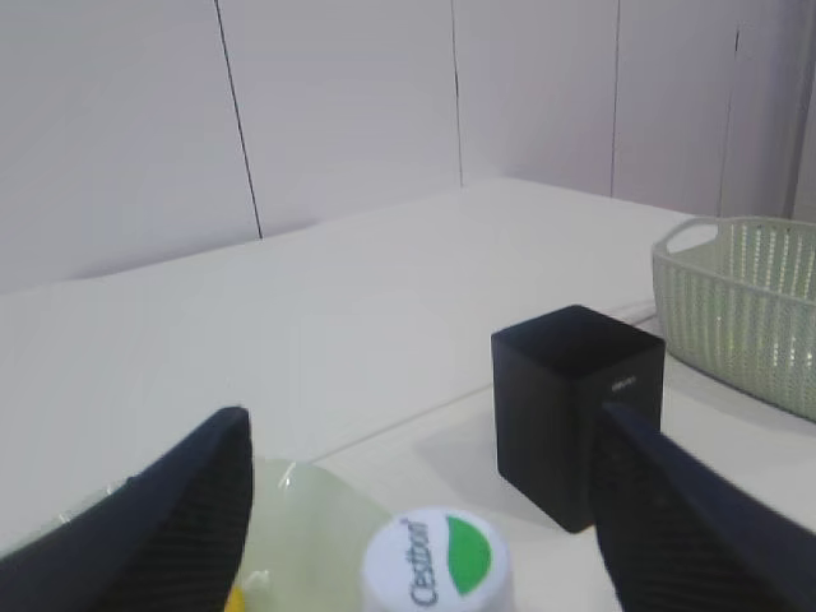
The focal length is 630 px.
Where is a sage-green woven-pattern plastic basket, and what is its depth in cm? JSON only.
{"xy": [735, 296], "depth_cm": 45.0}
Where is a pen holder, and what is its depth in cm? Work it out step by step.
Pixel: (570, 360)
Edge pixels: (578, 306), (578, 531)
Apparent size = 531 - 306 = 225 px
True size ≈ 13.7 cm
Depth = focal length * true size / apparent size = 630 * 13.7 / 225 = 38.4 cm
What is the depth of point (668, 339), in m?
0.531
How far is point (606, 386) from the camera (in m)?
0.344
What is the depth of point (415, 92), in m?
1.031
